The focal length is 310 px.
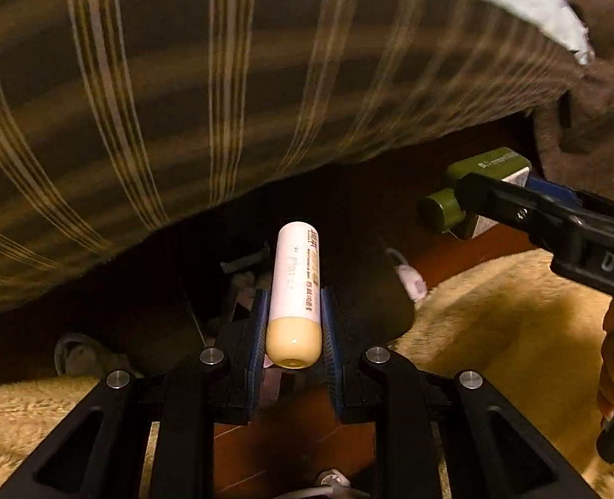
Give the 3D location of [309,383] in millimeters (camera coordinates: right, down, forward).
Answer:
(5, 203, 436)

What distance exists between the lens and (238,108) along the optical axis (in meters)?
0.105

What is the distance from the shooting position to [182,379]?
0.067 meters

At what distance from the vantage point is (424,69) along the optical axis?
13.8 centimetres

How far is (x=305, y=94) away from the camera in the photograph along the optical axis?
11.6 centimetres

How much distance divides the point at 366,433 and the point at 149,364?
1.186ft

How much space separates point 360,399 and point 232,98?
0.103m

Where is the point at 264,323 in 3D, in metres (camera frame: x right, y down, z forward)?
(-0.014, 0.025, 0.101)

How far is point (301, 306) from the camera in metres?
0.104

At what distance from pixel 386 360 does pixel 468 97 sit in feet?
0.731

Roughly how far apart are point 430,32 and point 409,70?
25 mm

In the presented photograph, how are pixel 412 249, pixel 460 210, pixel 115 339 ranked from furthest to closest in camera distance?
pixel 412 249
pixel 115 339
pixel 460 210

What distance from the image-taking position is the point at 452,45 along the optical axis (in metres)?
0.128

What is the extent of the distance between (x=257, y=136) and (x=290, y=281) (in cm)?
6.3

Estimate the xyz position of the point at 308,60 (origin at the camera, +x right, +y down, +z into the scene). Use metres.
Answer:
(0.001, -0.070, 0.100)

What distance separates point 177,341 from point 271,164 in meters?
0.336

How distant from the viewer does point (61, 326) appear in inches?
13.54

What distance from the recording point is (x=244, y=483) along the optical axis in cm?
37.1

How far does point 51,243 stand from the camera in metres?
0.109

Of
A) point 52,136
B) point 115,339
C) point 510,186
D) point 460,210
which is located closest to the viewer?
point 52,136

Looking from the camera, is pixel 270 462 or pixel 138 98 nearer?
pixel 138 98

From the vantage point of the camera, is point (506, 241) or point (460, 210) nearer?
point (460, 210)

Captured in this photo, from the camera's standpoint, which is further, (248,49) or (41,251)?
(41,251)
